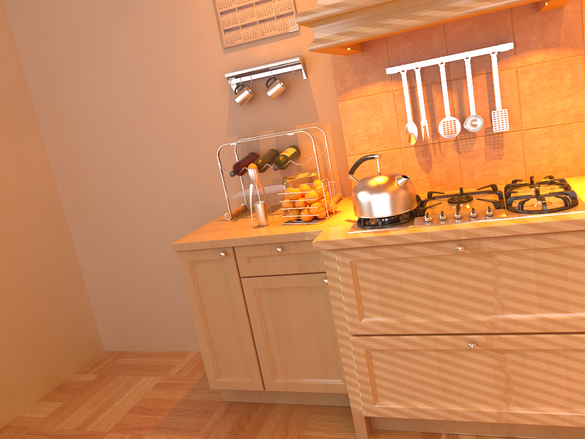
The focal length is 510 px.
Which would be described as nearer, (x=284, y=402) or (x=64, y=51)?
(x=284, y=402)

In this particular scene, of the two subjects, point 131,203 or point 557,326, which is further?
point 131,203

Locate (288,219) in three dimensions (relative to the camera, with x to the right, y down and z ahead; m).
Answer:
(-0.02, 0.00, 2.32)

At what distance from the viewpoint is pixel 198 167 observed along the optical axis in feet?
9.34

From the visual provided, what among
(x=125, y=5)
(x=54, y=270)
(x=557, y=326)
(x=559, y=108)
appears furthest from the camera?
(x=54, y=270)

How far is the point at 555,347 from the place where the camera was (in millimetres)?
1704

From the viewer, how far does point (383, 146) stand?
2.32 meters

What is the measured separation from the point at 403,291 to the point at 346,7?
3.30 ft

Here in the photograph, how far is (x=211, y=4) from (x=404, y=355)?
6.31ft

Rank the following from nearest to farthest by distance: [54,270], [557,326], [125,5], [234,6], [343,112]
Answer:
[557,326] → [343,112] → [234,6] → [125,5] → [54,270]

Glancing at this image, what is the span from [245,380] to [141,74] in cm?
174

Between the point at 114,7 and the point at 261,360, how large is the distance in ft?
6.65

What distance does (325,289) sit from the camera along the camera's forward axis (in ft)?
6.93

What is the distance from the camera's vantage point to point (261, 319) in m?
2.26

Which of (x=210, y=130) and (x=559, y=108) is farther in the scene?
(x=210, y=130)

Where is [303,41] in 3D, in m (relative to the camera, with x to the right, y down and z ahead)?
(0.05, -0.87, 2.46)

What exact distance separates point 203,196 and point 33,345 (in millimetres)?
1327

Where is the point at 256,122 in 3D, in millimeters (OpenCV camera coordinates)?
(-190, -511, 2658)

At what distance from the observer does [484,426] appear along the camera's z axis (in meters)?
1.97

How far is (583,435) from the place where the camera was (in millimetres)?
1845

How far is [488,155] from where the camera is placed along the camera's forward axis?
7.15 ft

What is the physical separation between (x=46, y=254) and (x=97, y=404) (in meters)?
0.97

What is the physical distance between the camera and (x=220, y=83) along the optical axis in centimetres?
267
